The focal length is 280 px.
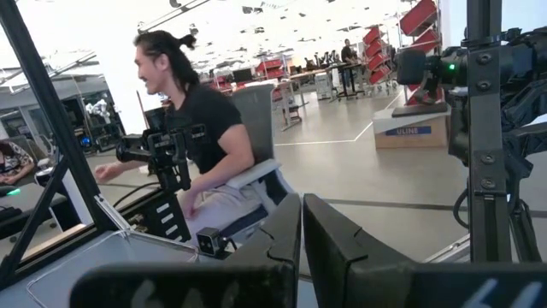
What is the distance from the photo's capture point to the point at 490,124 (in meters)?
0.20

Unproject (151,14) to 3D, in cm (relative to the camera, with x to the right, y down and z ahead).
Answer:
(-201.8, -231.7, 445.5)

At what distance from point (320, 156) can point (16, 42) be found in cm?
319.0

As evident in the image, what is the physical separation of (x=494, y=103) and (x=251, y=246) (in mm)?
225

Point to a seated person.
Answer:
(201, 138)

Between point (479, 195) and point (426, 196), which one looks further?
point (426, 196)

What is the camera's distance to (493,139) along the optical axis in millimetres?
205

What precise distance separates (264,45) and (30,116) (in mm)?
3696

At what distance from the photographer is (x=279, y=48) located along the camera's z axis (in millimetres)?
4954

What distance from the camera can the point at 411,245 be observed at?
1736 mm

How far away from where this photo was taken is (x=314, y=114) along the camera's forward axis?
538.8cm

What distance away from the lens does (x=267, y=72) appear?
16.115 ft

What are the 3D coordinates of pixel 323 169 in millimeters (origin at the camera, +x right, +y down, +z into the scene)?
(543, 148, 3166)

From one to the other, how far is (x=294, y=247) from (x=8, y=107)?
205.61 inches

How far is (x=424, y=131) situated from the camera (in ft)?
10.38

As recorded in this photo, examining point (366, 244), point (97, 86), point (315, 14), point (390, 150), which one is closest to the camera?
point (366, 244)

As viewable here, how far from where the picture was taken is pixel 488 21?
19.4cm

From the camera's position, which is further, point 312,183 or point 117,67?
point 117,67
